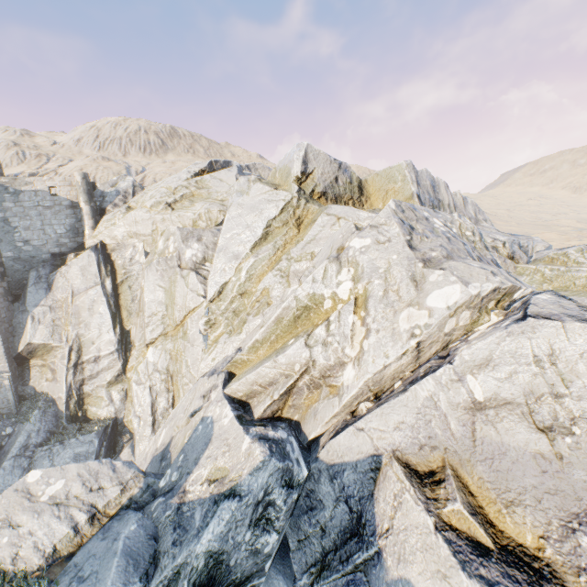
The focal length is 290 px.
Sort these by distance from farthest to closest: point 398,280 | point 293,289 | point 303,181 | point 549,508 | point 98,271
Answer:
point 98,271 → point 303,181 → point 293,289 → point 398,280 → point 549,508

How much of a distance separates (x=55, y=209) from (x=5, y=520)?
78.5 ft

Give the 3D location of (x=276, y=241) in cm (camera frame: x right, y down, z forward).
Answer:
(-92, -281, 1590)

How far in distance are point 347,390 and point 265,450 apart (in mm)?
2206

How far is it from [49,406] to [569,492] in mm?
26756

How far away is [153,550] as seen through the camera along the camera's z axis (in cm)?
590

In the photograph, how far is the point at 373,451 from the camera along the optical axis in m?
5.84

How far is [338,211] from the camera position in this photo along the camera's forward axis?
14484 millimetres

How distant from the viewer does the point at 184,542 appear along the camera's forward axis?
550cm

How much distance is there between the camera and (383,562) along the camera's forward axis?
181 inches

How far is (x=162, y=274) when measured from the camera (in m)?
18.9

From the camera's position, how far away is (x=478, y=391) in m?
5.24

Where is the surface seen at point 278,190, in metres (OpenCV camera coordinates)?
(-0.87, -5.92, 16.83)

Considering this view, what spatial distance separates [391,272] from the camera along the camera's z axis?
784 cm

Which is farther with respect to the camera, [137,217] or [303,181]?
[137,217]

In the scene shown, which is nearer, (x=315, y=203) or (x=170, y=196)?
(x=315, y=203)

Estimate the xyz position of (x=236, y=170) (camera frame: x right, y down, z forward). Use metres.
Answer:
(-4.98, -10.71, 25.48)

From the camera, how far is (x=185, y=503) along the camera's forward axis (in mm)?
6359

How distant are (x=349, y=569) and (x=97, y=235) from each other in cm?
2728

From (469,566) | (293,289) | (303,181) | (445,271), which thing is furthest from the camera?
(303,181)

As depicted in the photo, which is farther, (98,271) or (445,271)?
(98,271)

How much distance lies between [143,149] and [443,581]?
95.7 metres

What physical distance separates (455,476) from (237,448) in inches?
174
